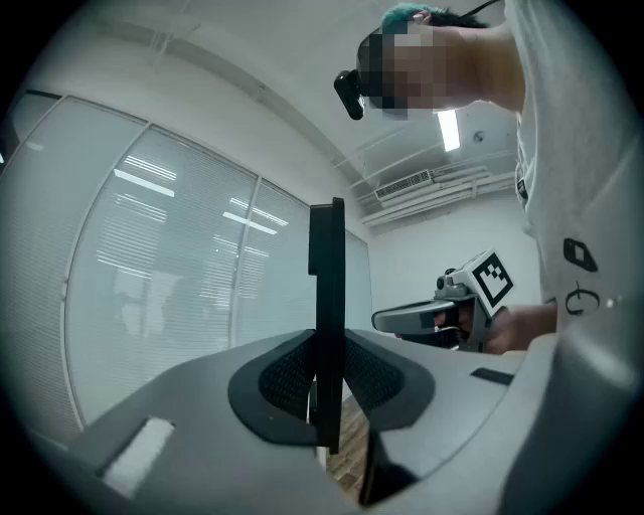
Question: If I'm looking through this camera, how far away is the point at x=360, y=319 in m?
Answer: 2.05 m.

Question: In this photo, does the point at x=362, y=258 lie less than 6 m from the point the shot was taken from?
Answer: Yes.

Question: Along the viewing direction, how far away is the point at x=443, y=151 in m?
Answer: 1.70 m.

